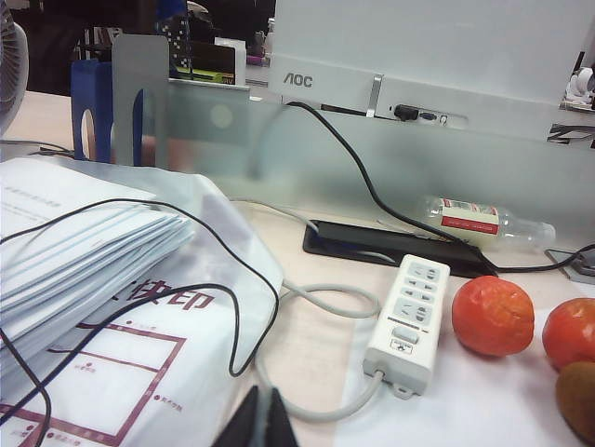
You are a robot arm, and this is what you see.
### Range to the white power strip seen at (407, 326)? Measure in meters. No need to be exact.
roughly 0.38 meters

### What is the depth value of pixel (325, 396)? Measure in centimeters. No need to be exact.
roughly 34 centimeters

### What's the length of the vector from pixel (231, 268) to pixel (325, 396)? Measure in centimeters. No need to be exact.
roughly 16 centimeters

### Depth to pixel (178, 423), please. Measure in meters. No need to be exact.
roughly 0.28 meters

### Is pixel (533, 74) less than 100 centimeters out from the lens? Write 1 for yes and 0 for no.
1

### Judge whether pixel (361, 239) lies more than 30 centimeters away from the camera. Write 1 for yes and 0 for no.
1

